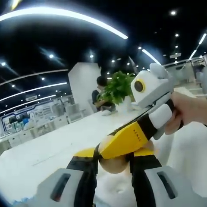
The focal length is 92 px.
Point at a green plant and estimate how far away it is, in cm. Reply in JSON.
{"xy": [118, 88], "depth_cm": 66.6}
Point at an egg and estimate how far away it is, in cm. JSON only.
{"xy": [114, 164], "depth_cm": 8.9}
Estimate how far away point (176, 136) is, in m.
0.210
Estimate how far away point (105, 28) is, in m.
1.659
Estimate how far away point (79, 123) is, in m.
0.824
